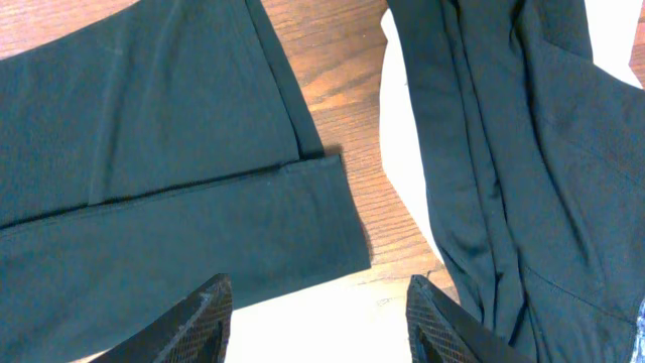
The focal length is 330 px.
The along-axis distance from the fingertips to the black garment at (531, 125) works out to 187 millimetres.
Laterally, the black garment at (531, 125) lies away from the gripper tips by 171 millimetres to the right.
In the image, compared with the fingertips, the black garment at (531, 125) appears higher.
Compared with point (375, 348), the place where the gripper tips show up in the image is higher.
